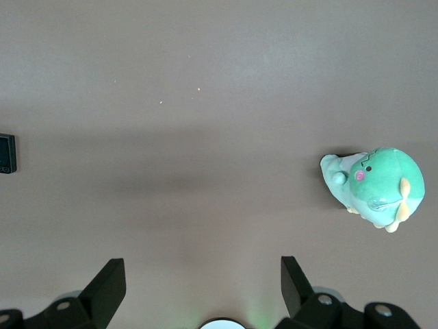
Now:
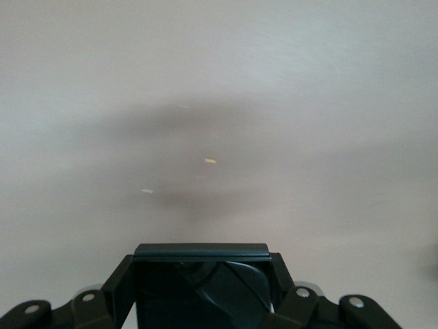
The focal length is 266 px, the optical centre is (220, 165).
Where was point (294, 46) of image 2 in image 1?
[253, 31]
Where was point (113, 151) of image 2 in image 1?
[148, 74]
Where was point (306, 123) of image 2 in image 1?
[255, 73]
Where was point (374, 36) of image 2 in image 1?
[292, 32]
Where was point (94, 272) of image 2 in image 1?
[122, 149]
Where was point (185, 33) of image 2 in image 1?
[197, 15]
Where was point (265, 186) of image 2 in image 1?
[229, 106]
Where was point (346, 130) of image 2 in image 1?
[275, 80]
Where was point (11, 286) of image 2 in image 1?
[67, 153]
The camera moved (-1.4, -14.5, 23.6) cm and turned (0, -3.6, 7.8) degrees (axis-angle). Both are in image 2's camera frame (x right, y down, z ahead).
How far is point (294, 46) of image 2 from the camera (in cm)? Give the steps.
Match in image 1: (253, 31)
Lens distortion: small
With the camera's turn undone = (253, 31) rotated by (0, 3.6, -7.8) degrees = (251, 26)
Disparity in x = 251 - 294 = -43 px
Pixels from centre = 251 - 220 = 31 px
Depth = (focal length × move right - pixels from centre × move ahead) / disparity = (266 × (-1.4) - 31 × 23.6) / (-43) = (-372.4 - 731.6) / (-43) = -1104 / (-43) = 25.7 cm
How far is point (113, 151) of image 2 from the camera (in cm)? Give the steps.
Match in image 1: (148, 74)
Lens distortion: small
With the camera's turn undone = (148, 74) rotated by (0, 3.6, -7.8) degrees = (154, 85)
Disparity in y = 85 - 151 = -66 px
Pixels from centre = 85 - 165 = -80 px
Depth = (focal length × move down - pixels from centre × move ahead) / disparity = (266 × (-14.5) - (-80) × 23.6) / (-66) = (-3857 - (-1888)) / (-66) = -1969 / (-66) = 29.8 cm
